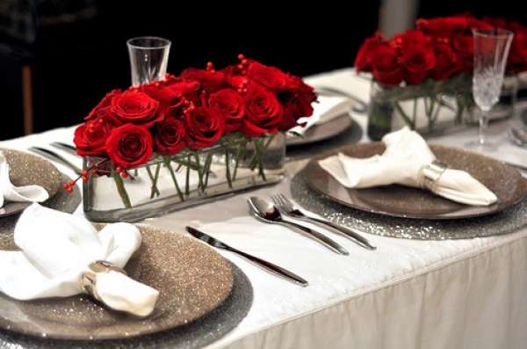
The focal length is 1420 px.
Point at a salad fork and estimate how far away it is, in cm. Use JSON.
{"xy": [303, 216], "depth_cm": 191.2}
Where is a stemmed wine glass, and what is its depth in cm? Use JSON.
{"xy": [488, 74], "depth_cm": 217.5}
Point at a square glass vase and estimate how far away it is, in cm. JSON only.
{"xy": [183, 178], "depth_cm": 192.4}
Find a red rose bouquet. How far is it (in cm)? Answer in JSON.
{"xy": [191, 121], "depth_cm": 185.1}
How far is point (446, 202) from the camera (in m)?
1.955
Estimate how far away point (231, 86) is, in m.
1.967
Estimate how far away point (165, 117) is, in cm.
183.7
